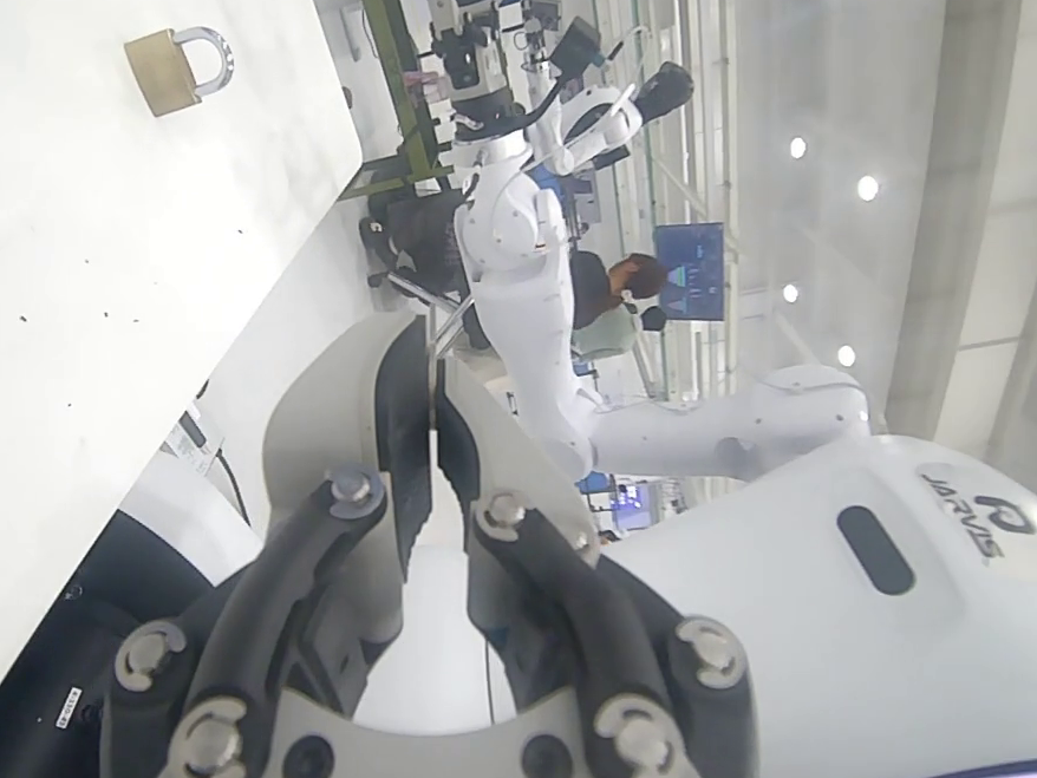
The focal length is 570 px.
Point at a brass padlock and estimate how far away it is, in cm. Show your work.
Pixel: (161, 67)
Edge pixels: (171, 30), (195, 104)
Apparent size = √((195 − 171)² + (104 − 30)²) = 78 px
Actual size ≈ 4.5 cm
Distance = focal length × actual size / apparent size = 570 × 4.5 / 78 = 32.9 cm
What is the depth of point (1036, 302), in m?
3.622
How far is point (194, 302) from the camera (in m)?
0.368
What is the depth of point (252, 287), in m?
0.441
